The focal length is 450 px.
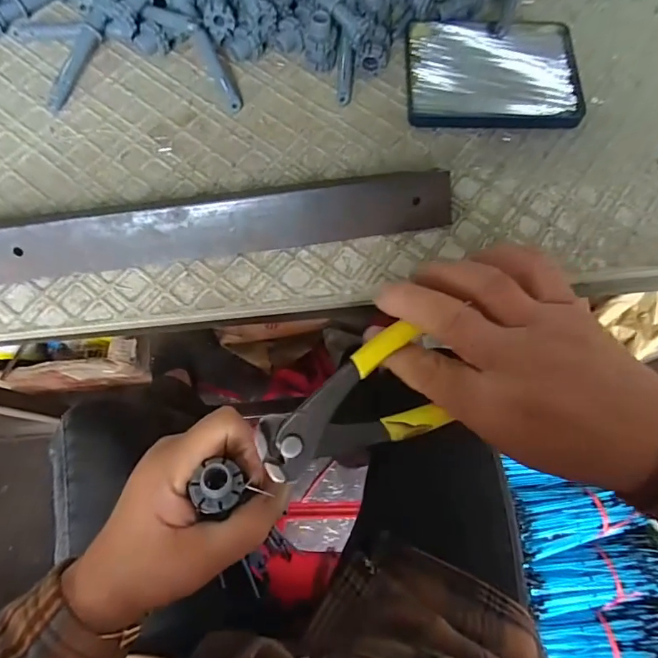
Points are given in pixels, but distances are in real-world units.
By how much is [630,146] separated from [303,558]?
1.774ft

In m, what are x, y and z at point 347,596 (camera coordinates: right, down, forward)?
(0.015, 0.209, 0.353)

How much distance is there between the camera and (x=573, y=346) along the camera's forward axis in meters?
0.200

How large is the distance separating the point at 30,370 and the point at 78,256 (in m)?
0.652

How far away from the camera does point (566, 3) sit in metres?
0.373

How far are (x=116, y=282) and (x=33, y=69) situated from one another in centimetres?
19.6

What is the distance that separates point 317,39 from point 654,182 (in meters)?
0.264

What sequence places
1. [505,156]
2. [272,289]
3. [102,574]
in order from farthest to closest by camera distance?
1. [505,156]
2. [272,289]
3. [102,574]

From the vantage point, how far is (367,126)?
336 millimetres

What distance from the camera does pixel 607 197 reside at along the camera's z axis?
32.0 centimetres

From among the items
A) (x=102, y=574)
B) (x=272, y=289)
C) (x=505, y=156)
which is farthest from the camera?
(x=505, y=156)

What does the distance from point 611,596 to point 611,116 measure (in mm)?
888

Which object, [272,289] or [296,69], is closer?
[272,289]

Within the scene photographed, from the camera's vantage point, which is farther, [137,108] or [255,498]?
[137,108]

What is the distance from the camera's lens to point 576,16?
0.369 meters

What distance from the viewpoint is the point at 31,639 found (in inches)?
8.44

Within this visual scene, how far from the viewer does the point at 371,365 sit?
217 millimetres

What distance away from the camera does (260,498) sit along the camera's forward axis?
228 mm

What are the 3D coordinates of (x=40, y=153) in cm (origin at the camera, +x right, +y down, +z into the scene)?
(-20.8, -12.6, 32.4)

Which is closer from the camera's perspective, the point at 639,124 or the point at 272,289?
the point at 272,289

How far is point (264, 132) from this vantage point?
33.4cm

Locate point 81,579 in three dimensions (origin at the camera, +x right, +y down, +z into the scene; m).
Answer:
(-0.124, 0.125, 0.225)

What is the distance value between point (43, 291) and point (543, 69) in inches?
15.62
